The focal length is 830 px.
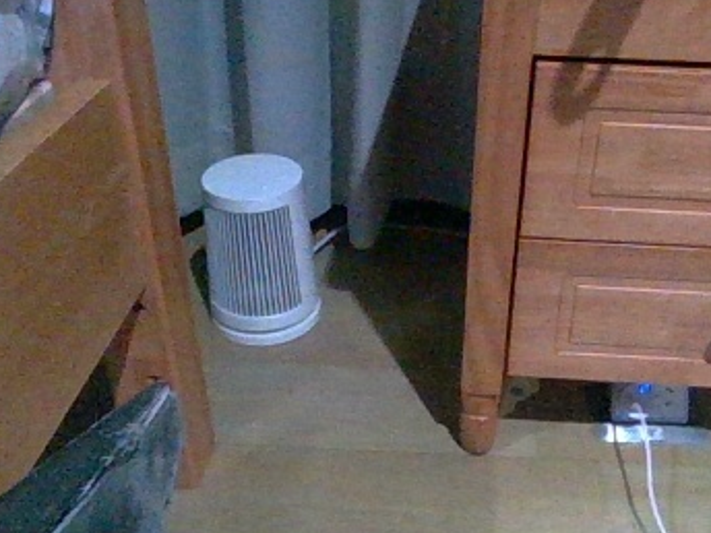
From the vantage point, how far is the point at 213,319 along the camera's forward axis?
1.001m

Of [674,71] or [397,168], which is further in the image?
[397,168]

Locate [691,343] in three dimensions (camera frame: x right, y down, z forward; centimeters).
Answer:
(28.4, 6.6, 67.4)

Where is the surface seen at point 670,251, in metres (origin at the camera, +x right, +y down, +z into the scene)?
(0.247, -0.012, 0.627)

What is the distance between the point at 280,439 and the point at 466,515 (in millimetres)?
205

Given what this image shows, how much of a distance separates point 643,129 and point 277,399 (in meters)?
0.482

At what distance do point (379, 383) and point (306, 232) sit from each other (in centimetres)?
18.8

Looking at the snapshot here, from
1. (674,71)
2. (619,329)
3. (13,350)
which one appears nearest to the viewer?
(13,350)

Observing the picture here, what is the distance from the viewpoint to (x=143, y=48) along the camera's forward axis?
606mm

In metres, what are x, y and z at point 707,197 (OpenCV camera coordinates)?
(0.265, -0.052, 0.597)

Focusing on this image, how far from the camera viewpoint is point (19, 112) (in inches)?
20.25

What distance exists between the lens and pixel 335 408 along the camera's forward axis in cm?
86.6

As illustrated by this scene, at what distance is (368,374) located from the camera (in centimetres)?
90.6

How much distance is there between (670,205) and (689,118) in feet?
0.231

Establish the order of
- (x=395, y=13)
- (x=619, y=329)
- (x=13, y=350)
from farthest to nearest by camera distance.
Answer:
(x=395, y=13) > (x=619, y=329) > (x=13, y=350)

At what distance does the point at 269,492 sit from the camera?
0.777 meters

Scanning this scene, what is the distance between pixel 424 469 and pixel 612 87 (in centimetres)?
40.4

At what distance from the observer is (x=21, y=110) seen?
1.692ft

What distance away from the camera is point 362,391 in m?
0.885

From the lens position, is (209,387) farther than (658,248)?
Yes

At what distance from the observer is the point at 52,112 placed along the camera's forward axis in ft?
1.700

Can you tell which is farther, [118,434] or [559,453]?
[559,453]

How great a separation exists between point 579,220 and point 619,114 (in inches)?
3.56
